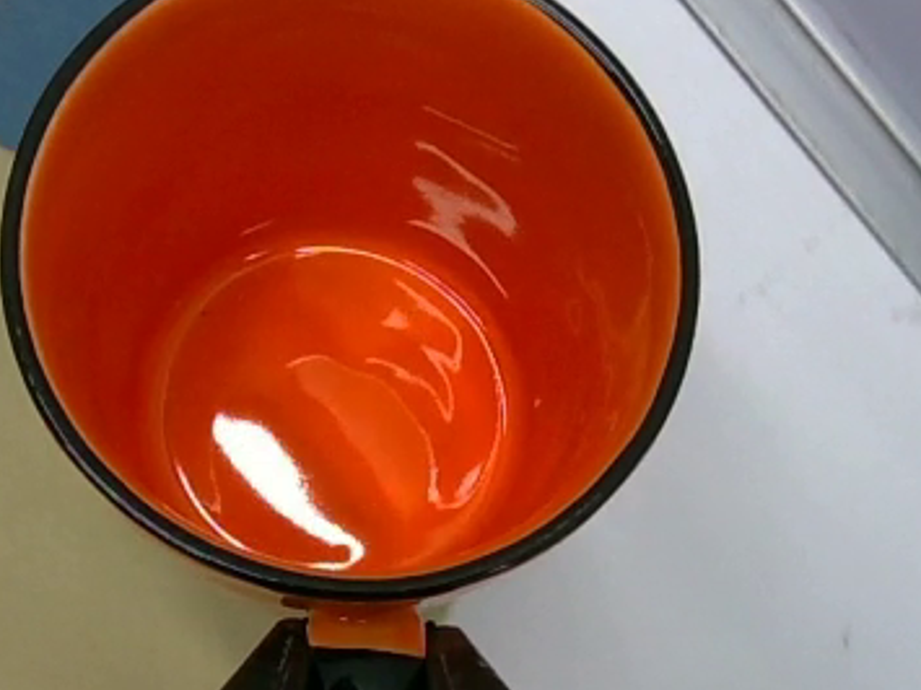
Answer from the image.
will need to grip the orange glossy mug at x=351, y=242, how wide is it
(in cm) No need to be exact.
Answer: 9 cm
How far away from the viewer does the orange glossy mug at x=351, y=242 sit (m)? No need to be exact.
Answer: 0.17 m
